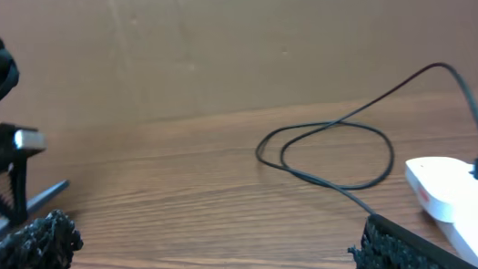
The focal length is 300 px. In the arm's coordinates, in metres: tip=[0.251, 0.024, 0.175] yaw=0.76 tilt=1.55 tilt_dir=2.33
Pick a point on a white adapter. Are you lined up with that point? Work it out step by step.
White adapter: at (469, 203)
Going straight down, the gripper lands: below the picture
Offset right in the picture ≈ 0.192 m
Offset up in the picture ≈ 0.127 m
Picture right, in the arm's axes = (cos(yaw), sin(yaw)) = (cos(0.76), sin(0.76)) = (0.725, 0.689)
Picture up, in the arm's axes = (-sin(yaw), cos(yaw)) = (-0.689, 0.725)
Move = offset right × picture right + offset up × picture up = 0.192 × (0.725, 0.689) + 0.127 × (-0.689, 0.725) = (0.052, 0.224) m
Goal = tip + move = (0.251, 0.024) + (0.052, 0.224) = (0.303, 0.248) m
Length of the move = √(0.052² + 0.224²) = 0.230 m
Lined up (within 0.02 m)? 0.230 ≥ 0.02, so no
